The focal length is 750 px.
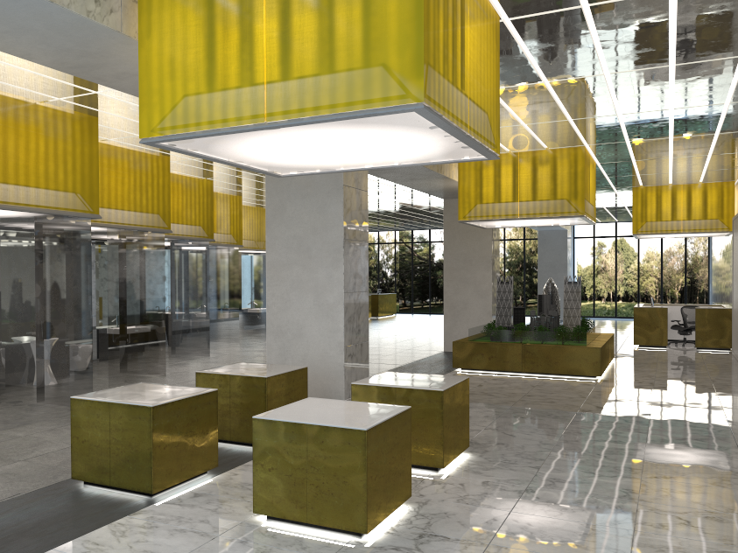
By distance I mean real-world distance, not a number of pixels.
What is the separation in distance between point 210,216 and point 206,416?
50.9 feet

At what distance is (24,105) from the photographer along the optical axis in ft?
40.5

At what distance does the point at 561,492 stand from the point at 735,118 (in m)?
11.0

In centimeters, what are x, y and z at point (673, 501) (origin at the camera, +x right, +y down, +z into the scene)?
(346, 266, 980)

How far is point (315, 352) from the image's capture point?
14.3 m

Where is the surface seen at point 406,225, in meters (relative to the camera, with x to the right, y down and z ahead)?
(2.24, -3.24, 49.47)

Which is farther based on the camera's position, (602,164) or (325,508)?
(602,164)

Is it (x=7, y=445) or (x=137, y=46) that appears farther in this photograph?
(x=7, y=445)

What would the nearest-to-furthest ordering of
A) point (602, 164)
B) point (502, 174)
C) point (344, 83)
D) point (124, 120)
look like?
point (344, 83) → point (124, 120) → point (502, 174) → point (602, 164)

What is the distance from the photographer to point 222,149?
28.0 feet

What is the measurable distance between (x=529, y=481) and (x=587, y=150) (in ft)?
42.4

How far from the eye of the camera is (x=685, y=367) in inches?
945

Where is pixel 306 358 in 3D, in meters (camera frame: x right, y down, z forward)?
(-1.19, 1.57, 14.41)

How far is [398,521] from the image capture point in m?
8.39

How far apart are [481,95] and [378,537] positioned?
16.3ft

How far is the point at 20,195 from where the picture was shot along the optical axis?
481 inches

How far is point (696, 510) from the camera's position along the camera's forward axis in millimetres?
9490

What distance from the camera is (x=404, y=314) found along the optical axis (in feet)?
176

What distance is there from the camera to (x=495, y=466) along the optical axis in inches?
436

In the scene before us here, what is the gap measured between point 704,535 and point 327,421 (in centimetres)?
399

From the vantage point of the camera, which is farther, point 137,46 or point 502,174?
point 502,174

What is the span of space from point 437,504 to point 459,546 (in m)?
1.38

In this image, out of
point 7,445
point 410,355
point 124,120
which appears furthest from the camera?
point 410,355
